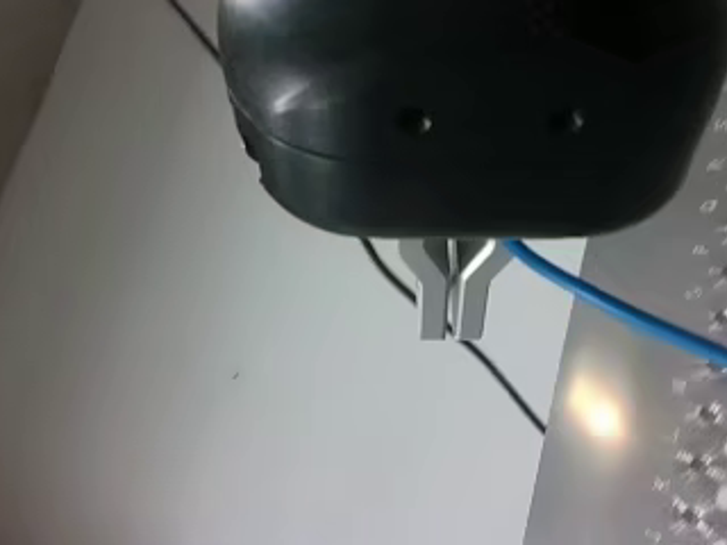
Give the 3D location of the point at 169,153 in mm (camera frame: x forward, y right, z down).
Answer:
(1646, -451, -277)

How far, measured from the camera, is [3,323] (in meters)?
1.757

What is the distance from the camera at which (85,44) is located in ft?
6.873

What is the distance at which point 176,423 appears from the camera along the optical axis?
130.1cm

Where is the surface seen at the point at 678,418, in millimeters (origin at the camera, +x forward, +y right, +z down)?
(266, 124, 58)

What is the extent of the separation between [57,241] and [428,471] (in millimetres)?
1197

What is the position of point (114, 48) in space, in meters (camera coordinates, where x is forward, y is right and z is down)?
(1.987, -0.690, -0.622)

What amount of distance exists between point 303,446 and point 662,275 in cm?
91.8

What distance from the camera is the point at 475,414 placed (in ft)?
3.274

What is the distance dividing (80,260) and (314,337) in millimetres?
768

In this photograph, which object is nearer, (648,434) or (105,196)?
(648,434)

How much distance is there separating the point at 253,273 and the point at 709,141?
109.6 cm

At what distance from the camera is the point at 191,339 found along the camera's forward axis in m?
1.359

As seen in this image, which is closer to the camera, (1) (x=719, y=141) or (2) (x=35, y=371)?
(1) (x=719, y=141)

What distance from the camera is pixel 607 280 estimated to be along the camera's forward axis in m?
0.303

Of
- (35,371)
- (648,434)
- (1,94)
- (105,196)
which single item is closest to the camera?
(648,434)

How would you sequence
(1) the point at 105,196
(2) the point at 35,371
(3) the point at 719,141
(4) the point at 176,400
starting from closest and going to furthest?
(3) the point at 719,141, (4) the point at 176,400, (2) the point at 35,371, (1) the point at 105,196

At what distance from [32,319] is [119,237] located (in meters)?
0.303

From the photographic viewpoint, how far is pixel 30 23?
213.5 cm

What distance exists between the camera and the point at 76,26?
2.168 metres

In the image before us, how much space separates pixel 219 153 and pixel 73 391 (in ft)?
1.961

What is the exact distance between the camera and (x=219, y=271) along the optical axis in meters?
1.387

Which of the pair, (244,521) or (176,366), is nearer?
(244,521)
